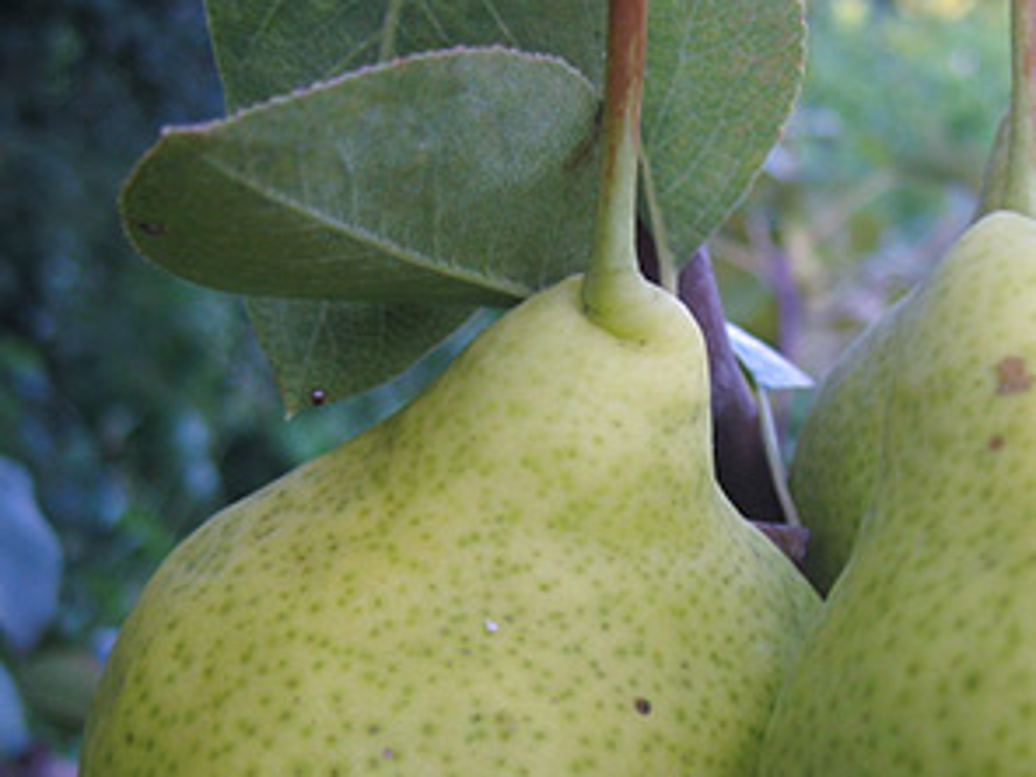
Question: Exceeds 54 mm in width: the green leaf located at (383, 187)? Return a boolean.
Answer: false

Question: What's the z-distance of the green leaf located at (383, 187) from the camera, in mm? Tell me briefly.
Answer: Somewhere near 259 mm.

